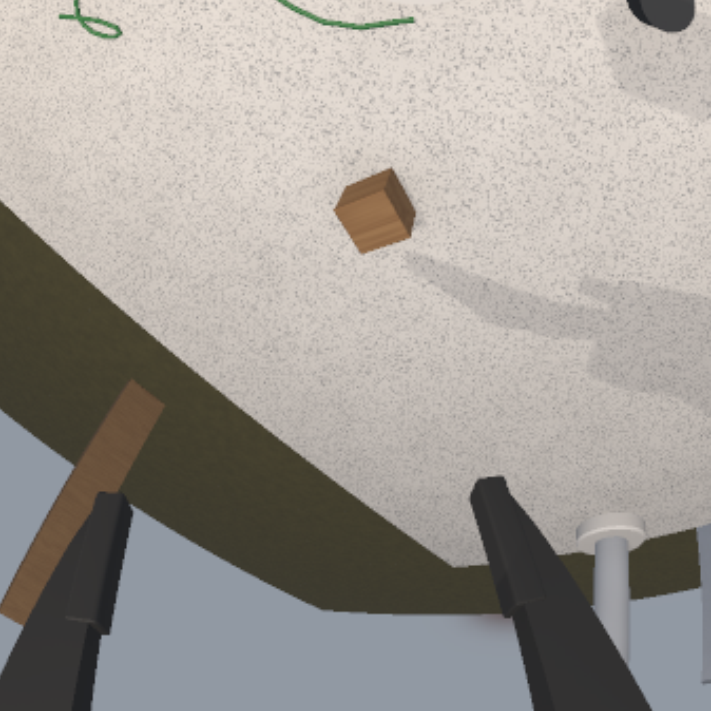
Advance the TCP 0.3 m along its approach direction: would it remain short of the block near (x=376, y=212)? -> no
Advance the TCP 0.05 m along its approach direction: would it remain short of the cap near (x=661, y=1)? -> yes
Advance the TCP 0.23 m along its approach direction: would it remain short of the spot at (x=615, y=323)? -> no
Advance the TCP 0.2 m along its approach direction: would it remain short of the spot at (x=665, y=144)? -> no
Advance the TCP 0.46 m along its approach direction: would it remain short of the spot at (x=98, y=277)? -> no
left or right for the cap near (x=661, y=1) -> From what I can see, right.
